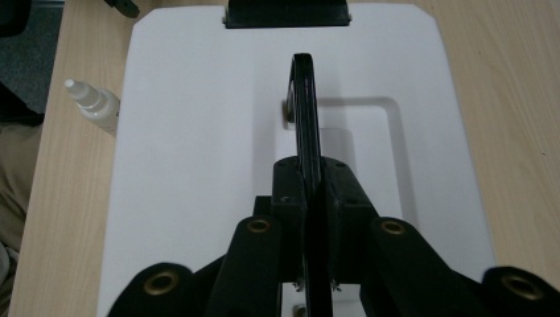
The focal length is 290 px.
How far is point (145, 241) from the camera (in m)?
0.13
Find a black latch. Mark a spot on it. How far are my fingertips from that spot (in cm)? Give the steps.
Where the fingertips would meet: pixel (302, 175), depth ≈ 11.2 cm
Black latch: pixel (250, 13), depth ≈ 16.0 cm
Forward = object depth - fingertip depth = 16.0 - 11.2 = 4.8 cm
Right of the fingertips ≈ -2.5 cm
Down from the fingertips ≈ -8.7 cm
Total distance = √(forward² + right² + down²) = √(4.8² + (-2.5)² + (-8.7)²) = 10.2 cm
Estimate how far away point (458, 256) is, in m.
0.13
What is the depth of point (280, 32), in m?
0.16
